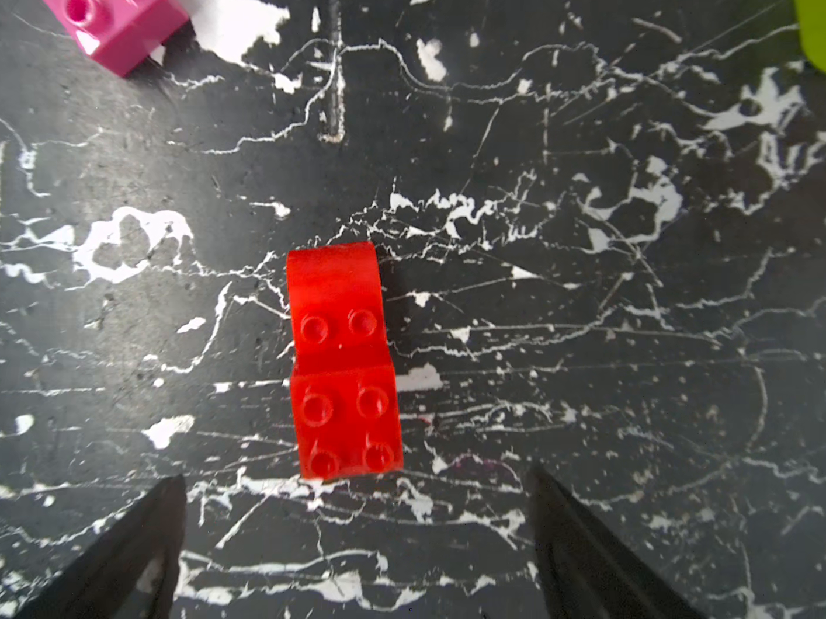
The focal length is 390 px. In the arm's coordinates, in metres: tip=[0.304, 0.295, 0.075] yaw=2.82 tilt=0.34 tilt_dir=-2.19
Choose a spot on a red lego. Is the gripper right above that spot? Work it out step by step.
Red lego: at (342, 383)
Going straight down, the gripper lands at: (354, 436)
Error right in the image ≈ -0.003 m
Error up in the image ≈ 0.016 m
Image right, in the arm's axes = (cos(yaw), sin(yaw)) = (cos(2.82), sin(2.82)) = (-0.949, 0.316)
Image up, in the arm's axes = (-sin(yaw), cos(yaw)) = (-0.316, -0.949)
Move = error right × image right + error up × image up = -0.003 × (-0.949, 0.316) + 0.016 × (-0.316, -0.949) = (-0.002, -0.016) m
New position = tip + move = (0.304, 0.295) + (-0.002, -0.016) = (0.302, 0.279) m
Distance to move = √((-0.002)² + (-0.016)²) = 0.016 m
Lined up (within 0.02 m)? 0.016 < 0.02, so yes
